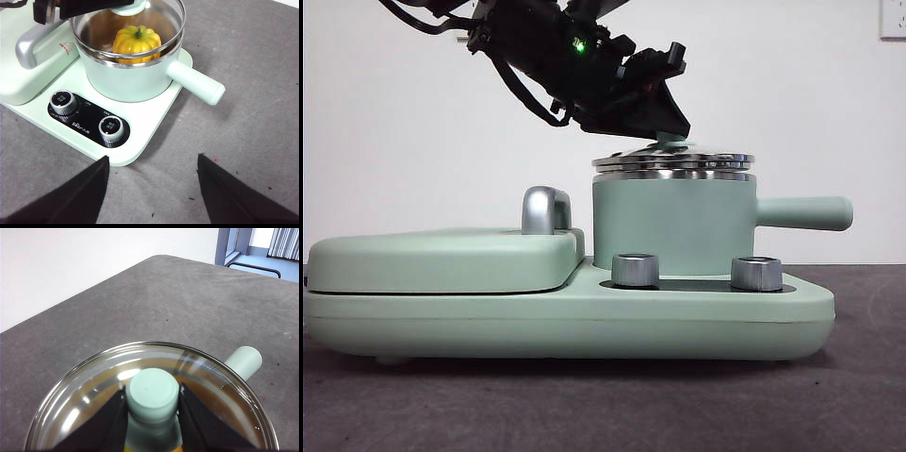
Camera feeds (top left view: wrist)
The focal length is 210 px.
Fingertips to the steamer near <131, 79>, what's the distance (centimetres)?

17.9 centimetres

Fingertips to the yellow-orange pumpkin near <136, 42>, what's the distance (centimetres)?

25.3 centimetres

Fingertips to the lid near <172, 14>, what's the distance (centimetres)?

26.0 centimetres

